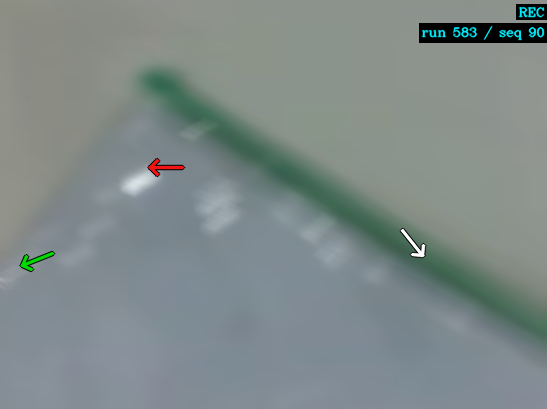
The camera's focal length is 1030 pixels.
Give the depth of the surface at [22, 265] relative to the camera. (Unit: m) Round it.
0.48

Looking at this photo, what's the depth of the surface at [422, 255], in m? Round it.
0.46

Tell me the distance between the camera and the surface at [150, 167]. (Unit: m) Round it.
0.48

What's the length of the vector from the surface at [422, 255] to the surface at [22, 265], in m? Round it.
0.18

